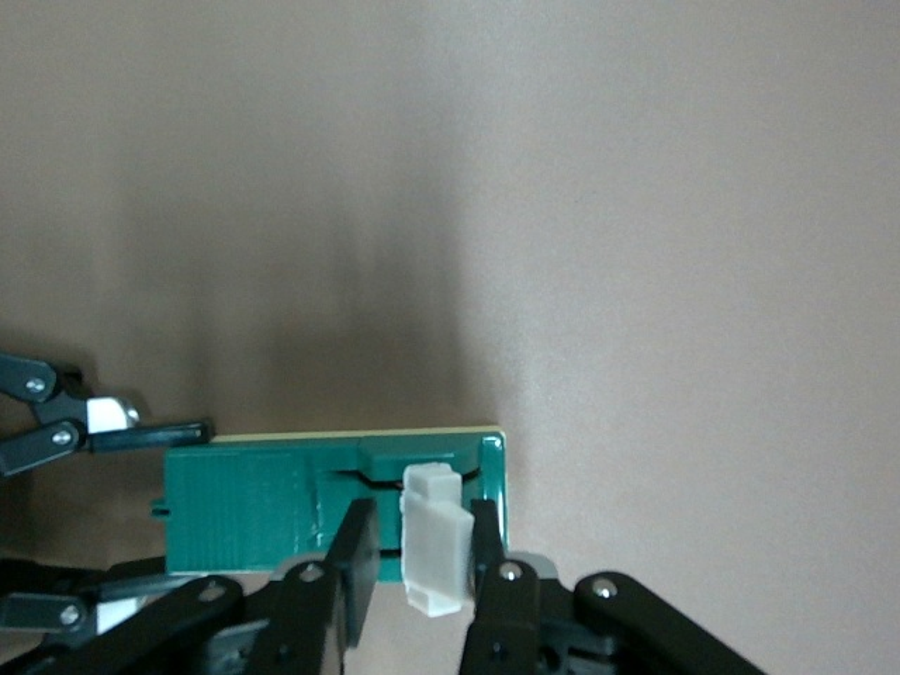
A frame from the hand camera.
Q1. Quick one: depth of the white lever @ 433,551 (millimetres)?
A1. 144

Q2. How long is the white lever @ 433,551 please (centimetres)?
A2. 4.0

